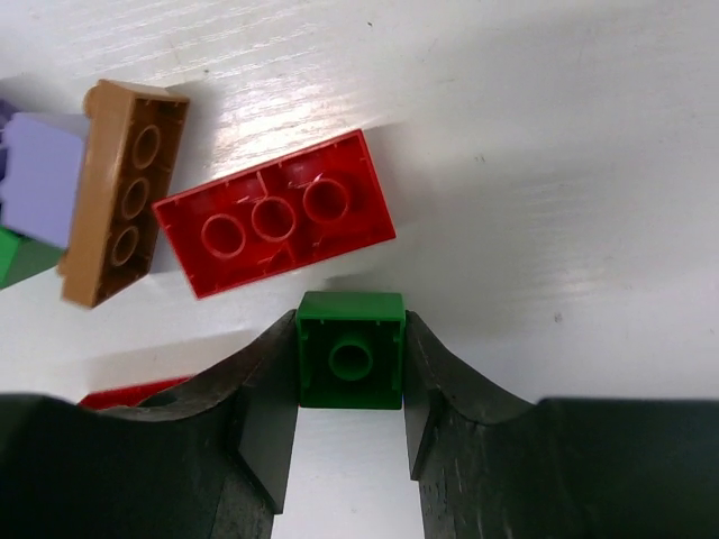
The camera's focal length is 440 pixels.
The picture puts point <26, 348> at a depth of 169 millimeters.
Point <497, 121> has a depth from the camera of 135 millimeters.
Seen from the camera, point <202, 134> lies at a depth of 140 millimeters.
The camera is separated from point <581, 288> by 150 millimeters.
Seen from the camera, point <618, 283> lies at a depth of 149 millimeters.
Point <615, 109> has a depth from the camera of 132 millimeters.
